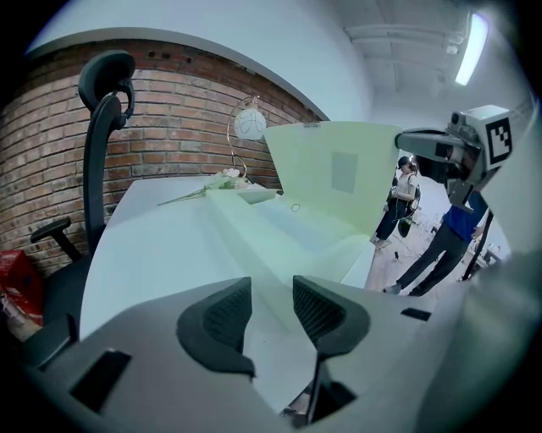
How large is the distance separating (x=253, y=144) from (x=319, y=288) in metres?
0.920

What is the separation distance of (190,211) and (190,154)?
0.478 m

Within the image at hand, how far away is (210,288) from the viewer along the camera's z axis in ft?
0.284

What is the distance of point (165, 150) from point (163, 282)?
25.90 inches

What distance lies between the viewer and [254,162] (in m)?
0.876

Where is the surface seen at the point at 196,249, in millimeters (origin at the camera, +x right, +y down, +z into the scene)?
(-127, 55, 193)

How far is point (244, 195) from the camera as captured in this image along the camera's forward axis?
0.319 meters

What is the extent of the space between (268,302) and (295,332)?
4.6 cm

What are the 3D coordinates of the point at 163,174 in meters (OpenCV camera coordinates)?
(-0.554, -0.216, 0.512)

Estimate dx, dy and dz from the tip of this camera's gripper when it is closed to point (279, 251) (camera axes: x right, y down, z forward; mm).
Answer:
(1, -13, 34)

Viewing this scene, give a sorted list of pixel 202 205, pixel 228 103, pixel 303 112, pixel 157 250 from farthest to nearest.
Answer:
pixel 303 112, pixel 228 103, pixel 202 205, pixel 157 250

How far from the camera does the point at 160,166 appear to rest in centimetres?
48.7

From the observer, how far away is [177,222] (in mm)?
241

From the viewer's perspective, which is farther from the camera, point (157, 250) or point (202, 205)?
point (202, 205)

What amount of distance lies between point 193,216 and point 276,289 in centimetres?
26.5

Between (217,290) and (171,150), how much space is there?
28.53 inches

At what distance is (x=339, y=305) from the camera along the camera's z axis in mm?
58

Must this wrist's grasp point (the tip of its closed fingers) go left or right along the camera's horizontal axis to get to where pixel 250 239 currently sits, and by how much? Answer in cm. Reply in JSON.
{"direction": "left", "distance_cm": 3.6}

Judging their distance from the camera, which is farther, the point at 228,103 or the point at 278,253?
the point at 228,103

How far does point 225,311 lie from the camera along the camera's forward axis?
0.250 ft

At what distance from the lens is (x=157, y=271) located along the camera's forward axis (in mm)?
135

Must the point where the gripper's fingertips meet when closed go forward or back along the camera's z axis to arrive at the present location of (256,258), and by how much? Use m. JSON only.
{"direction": "forward", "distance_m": 0.035}

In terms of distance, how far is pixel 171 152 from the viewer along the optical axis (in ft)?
1.630

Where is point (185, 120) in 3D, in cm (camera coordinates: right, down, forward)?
(-43.1, -47.9, 46.6)

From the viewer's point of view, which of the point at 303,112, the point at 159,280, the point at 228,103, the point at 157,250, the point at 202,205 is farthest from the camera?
the point at 303,112

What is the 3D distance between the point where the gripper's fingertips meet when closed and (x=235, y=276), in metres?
0.088
